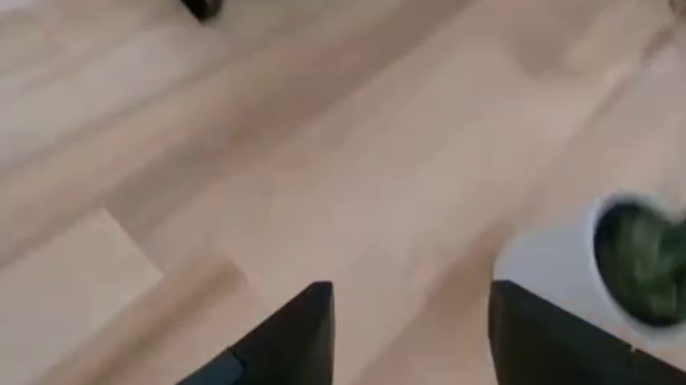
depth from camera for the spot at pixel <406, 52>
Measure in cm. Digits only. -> 33.5
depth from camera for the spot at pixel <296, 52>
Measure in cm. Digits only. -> 30.5
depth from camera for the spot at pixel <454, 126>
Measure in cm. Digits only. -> 32.9
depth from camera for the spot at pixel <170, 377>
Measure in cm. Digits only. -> 22.4
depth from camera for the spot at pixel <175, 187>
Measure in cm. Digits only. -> 25.3
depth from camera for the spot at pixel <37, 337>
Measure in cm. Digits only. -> 21.3
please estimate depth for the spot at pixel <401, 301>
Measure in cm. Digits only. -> 27.6
